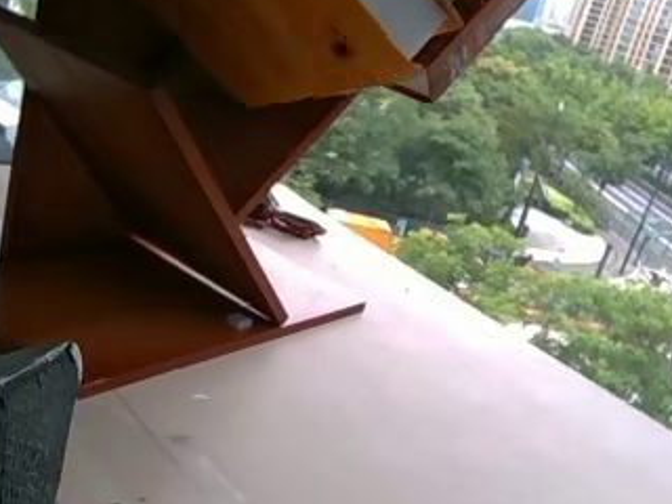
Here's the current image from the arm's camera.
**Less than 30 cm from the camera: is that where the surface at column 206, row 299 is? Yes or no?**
no

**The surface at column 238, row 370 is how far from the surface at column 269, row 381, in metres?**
about 0.020 m

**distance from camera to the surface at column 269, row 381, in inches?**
about 19.3 in

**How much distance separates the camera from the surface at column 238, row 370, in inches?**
about 19.4 in

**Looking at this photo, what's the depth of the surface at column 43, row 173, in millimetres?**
about 537 mm

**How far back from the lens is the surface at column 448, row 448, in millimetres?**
about 471 mm

